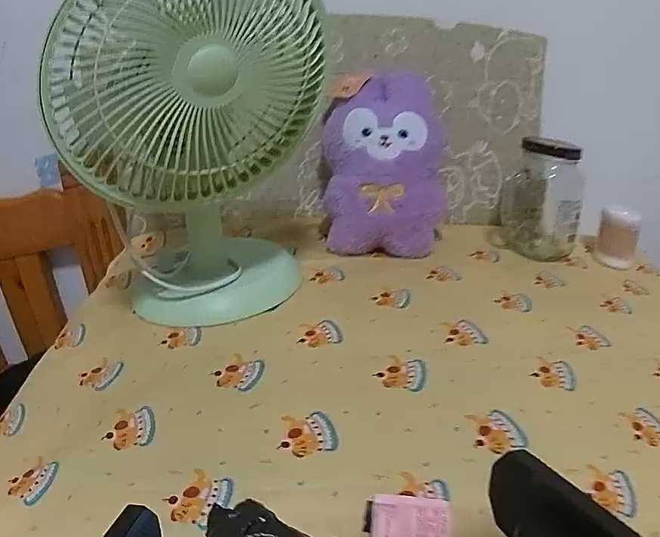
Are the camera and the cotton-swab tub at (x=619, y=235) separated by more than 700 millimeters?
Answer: no
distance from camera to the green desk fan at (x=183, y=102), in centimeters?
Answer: 28.3
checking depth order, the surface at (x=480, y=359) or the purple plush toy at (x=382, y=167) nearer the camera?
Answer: surface at (x=480, y=359)
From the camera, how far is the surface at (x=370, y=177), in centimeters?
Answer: 49.5
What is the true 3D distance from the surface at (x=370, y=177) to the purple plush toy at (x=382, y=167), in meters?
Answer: 0.016
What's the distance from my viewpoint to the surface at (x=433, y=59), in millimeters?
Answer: 542
